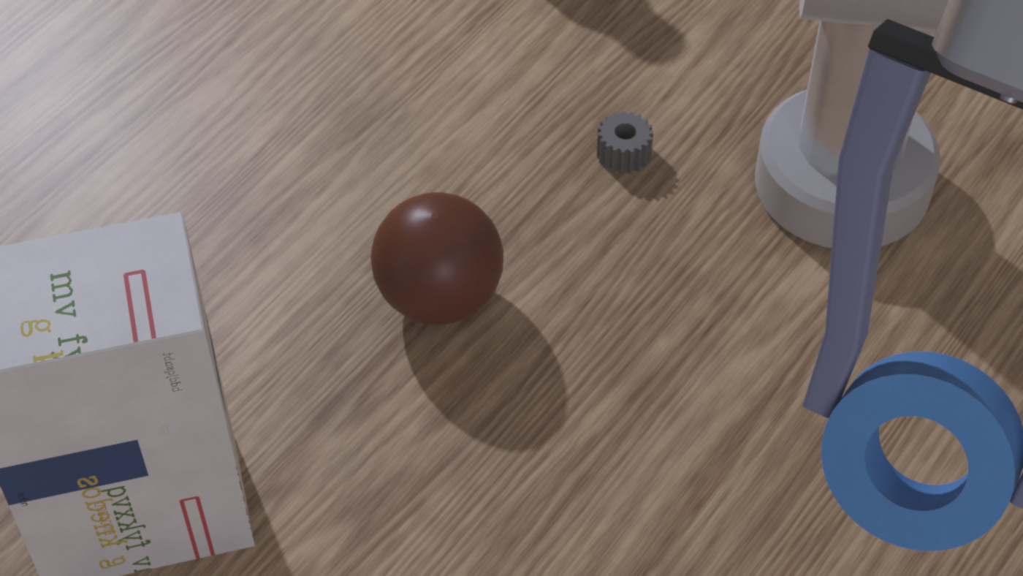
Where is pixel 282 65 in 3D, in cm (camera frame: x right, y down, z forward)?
(-13.2, -12.8, 102.5)

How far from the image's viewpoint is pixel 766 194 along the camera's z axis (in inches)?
37.15

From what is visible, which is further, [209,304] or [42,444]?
[209,304]

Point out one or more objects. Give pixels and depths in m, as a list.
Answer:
- ball (437, 258): 0.860 m

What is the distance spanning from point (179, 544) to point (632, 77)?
384mm

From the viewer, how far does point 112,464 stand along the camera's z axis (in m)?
0.751

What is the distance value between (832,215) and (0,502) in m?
0.437

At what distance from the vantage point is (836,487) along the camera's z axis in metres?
0.563

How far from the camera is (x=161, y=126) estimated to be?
995mm

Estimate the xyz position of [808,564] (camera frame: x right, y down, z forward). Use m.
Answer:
(0.138, 0.128, 0.824)

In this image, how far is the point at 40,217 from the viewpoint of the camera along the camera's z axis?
0.955 m

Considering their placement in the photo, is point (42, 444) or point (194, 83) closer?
point (42, 444)

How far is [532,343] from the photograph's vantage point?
90.2cm

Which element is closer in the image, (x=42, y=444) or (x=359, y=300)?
(x=42, y=444)

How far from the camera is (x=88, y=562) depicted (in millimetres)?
805

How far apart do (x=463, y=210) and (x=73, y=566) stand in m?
0.249

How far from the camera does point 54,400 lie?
0.707 metres

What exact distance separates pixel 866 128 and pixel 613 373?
385 mm
